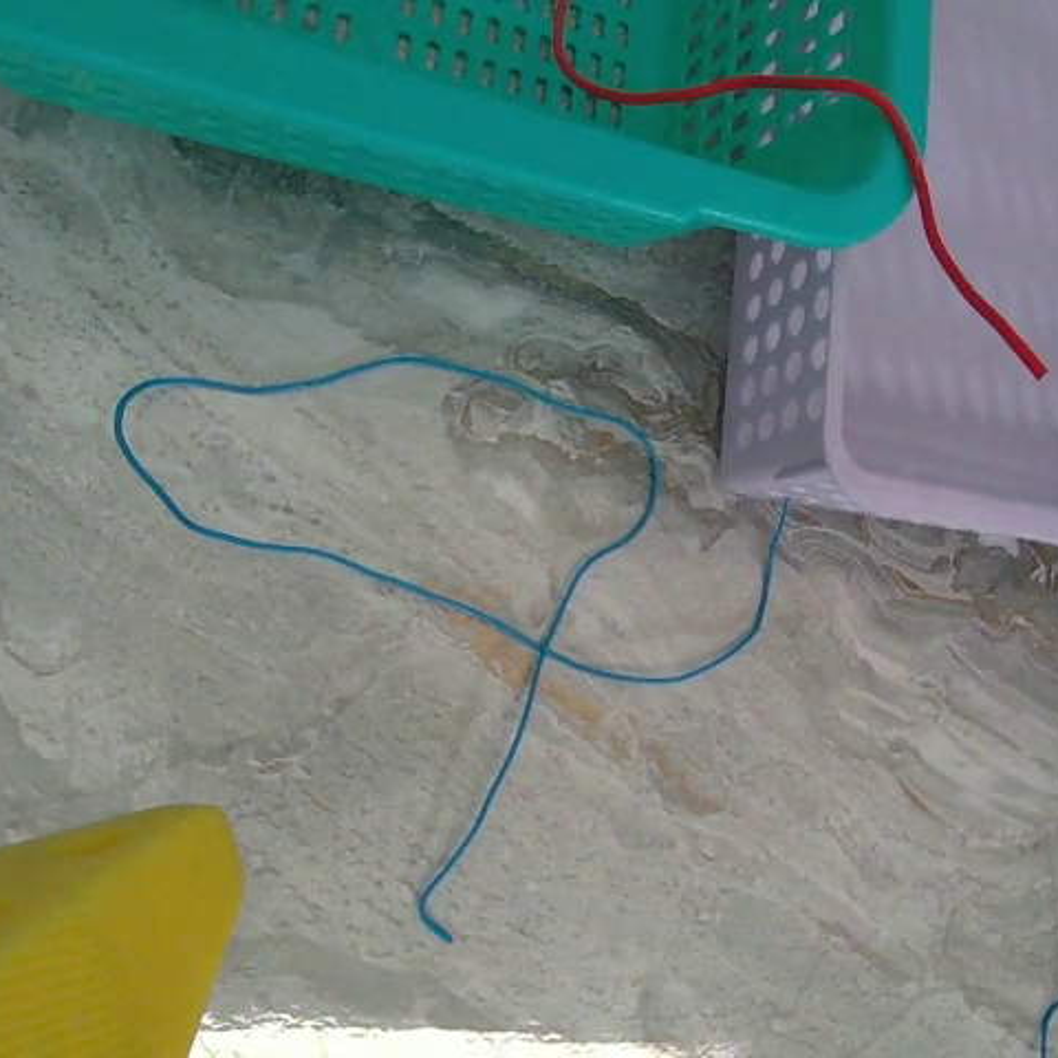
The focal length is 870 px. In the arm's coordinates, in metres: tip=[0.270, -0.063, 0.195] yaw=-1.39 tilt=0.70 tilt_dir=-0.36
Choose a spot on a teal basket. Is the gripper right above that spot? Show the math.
Teal basket: pixel (441, 100)
Going straight down, the gripper lands at: (427, 726)
Gap right in the picture: about -0.017 m
Gap up in the picture: about 0.130 m
Picture right, in the arm's axes = (cos(yaw), sin(yaw)) = (cos(-1.39), sin(-1.39)) = (0.180, -0.984)
Picture up, in the arm's axes = (-sin(yaw), cos(yaw)) = (0.984, 0.180)
Move = gap right * picture right + gap up * picture up = -0.017 * (0.180, -0.984) + 0.130 * (0.984, 0.180) = (0.125, 0.040) m
Target = tip + move = (0.270, -0.063) + (0.125, 0.040) = (0.395, -0.023) m
Distance to move = sqrt(0.125^2 + 0.040^2) = 0.131 m
Lined up (within 0.02 m)? 0.131 >= 0.02, so no
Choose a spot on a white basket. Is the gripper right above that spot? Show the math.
White basket: pixel (878, 402)
Going straight down, the gripper lands at: (427, 726)
Gap right in the picture: about 0.165 m
Gap up in the picture: about 0.116 m
Picture right, in the arm's axes = (cos(yaw), sin(yaw)) = (cos(-1.39), sin(-1.39)) = (0.180, -0.984)
Picture up, in the arm's axes = (-sin(yaw), cos(yaw)) = (0.984, 0.180)
Move = gap right * picture right + gap up * picture up = 0.165 * (0.180, -0.984) + 0.116 * (0.984, 0.180) = (0.144, -0.141) m
Target = tip + move = (0.270, -0.063) + (0.144, -0.141) = (0.414, -0.204) m
Distance to move = sqrt(0.144^2 + (-0.141)^2) = 0.202 m
Lined up (within 0.02 m)? 0.202 >= 0.02, so no
